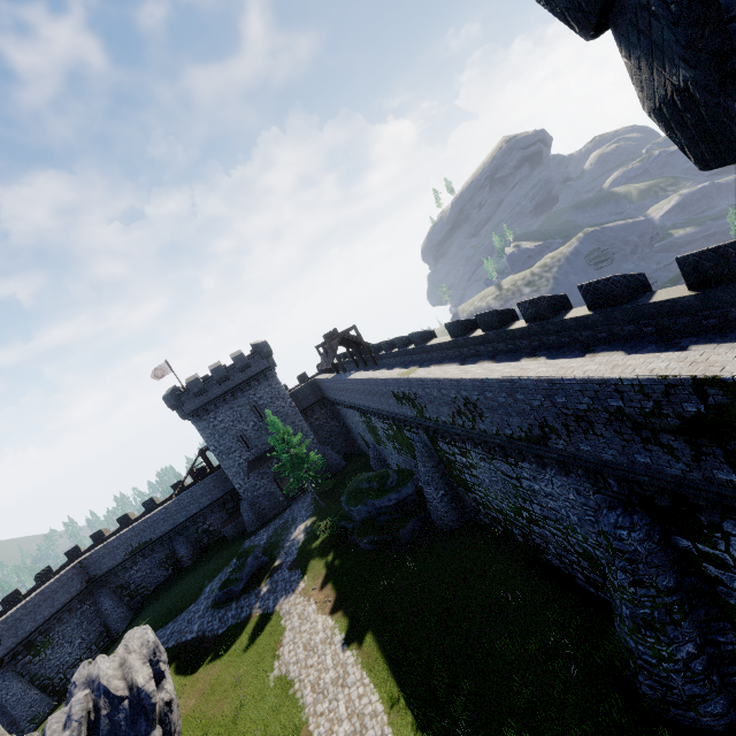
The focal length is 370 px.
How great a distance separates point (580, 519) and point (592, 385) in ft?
22.3

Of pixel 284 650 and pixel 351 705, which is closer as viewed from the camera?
pixel 351 705

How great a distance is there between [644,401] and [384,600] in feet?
59.4

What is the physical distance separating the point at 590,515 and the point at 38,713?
153 ft

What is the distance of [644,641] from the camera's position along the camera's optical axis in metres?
10.1

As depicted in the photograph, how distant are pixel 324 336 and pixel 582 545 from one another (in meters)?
28.6

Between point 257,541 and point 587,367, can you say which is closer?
point 587,367

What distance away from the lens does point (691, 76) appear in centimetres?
216

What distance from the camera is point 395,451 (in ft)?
101

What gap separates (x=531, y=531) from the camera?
1652 cm

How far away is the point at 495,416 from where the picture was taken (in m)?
12.8

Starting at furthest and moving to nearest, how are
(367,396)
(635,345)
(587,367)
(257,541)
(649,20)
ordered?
(257,541), (367,396), (635,345), (587,367), (649,20)

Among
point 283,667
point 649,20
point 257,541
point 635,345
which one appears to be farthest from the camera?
point 257,541

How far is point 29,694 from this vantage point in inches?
1238

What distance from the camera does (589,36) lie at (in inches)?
117

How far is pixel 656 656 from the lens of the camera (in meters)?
9.98

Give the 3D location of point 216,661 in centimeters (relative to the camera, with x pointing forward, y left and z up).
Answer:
(2211, 909, -1765)

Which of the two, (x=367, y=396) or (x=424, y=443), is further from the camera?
(x=367, y=396)

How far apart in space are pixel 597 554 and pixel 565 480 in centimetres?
334

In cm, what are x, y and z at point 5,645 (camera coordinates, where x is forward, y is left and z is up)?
(3184, 3140, -2403)

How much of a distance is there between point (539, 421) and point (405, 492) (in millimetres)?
16210

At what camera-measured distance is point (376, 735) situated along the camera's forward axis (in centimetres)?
1389

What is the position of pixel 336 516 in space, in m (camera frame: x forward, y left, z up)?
(28.86, 2.48, -11.68)
